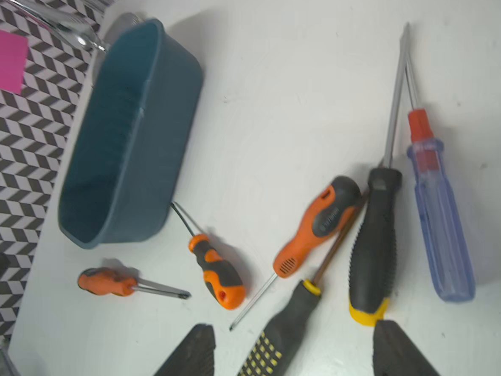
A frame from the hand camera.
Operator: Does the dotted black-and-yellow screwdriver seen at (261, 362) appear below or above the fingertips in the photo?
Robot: below
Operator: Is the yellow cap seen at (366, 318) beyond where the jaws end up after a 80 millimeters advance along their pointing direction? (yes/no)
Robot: no
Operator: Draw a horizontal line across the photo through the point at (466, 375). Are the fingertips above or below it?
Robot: above
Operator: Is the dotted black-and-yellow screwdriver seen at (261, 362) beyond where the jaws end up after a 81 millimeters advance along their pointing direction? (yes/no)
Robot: no
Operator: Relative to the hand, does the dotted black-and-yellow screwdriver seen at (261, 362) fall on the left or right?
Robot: left
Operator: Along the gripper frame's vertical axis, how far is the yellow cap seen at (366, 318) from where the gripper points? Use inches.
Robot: 2.1 inches down
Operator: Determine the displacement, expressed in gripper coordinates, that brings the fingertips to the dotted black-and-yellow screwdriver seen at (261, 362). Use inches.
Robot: 0.5 inches to the left, 4.1 inches down and 2.1 inches forward
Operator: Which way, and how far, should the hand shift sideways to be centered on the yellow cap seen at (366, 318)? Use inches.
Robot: 1.8 inches to the right
